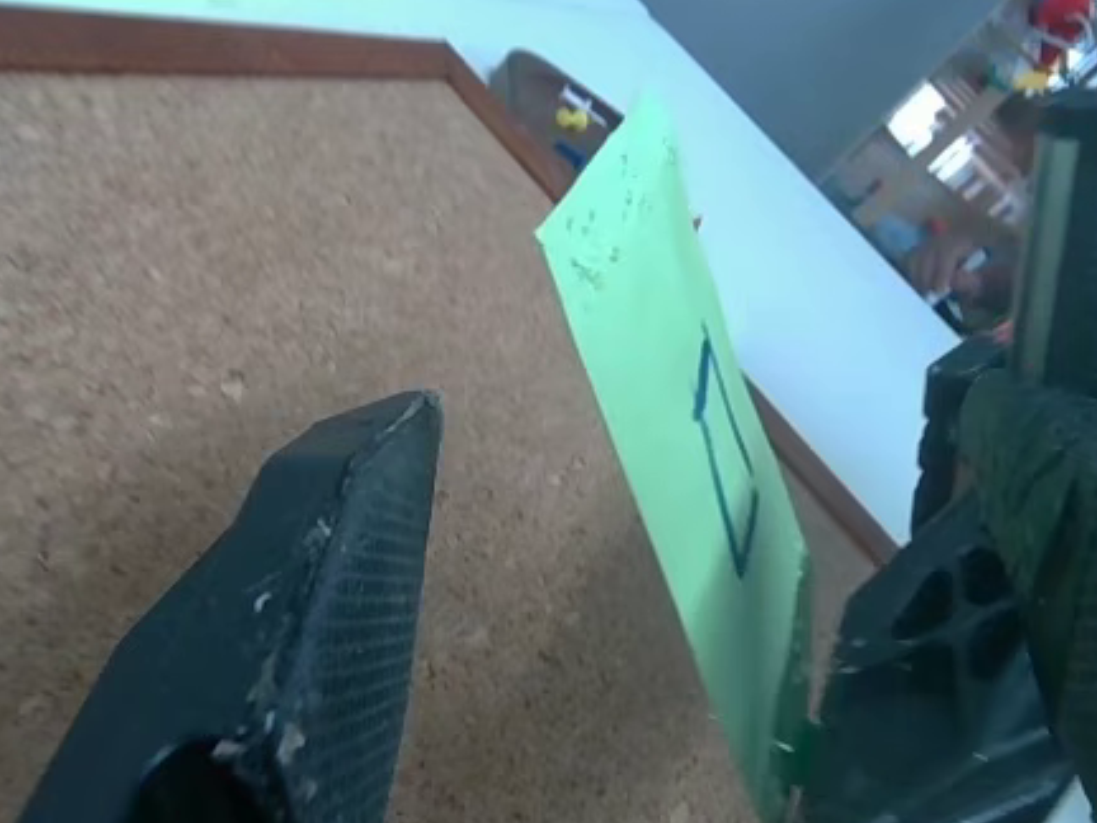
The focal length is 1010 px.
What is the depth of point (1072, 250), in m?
0.119
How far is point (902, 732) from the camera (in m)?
0.098
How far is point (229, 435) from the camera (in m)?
0.169
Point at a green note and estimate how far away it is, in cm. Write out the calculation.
Position in the image: (618, 240)
Edges: (596, 157), (792, 767)
Apparent size = √((792 − 596)² + (767 − 157)²) = 641 px
Real size ≈ 6.6 cm
Distance = focal length × real size ÷ apparent size = 1010 × 6.6 ÷ 641 = 10.4 cm
